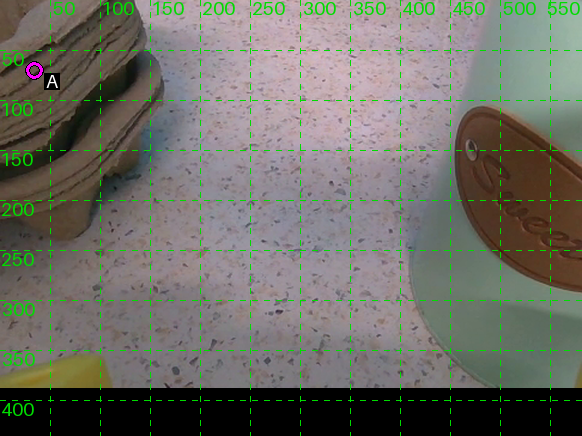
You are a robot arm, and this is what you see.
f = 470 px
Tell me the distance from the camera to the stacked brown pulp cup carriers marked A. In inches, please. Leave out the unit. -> 5.3
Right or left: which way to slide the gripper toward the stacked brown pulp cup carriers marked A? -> left
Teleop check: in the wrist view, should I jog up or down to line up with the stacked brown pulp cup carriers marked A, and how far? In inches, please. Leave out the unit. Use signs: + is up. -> 1.9
